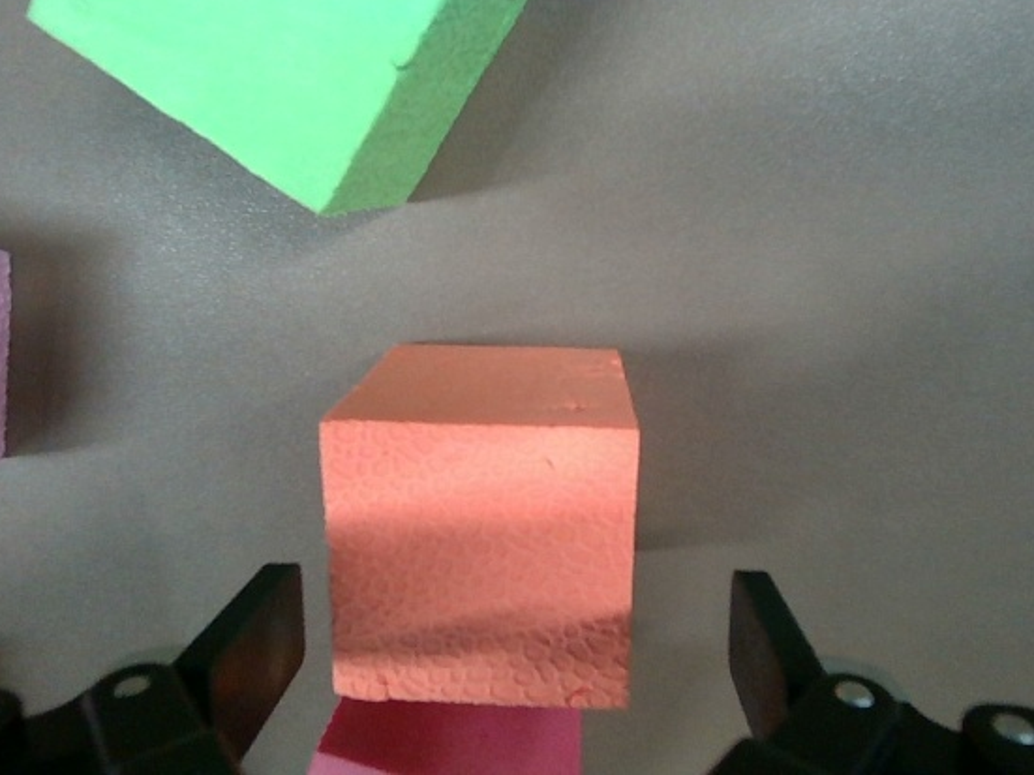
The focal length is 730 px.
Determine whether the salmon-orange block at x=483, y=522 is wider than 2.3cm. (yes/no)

yes

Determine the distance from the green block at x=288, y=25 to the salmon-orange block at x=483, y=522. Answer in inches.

About 3.7in, straight-line.

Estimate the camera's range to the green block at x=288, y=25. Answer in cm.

Its depth is about 12.2cm.

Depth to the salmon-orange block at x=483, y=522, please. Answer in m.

0.137m, roughly.

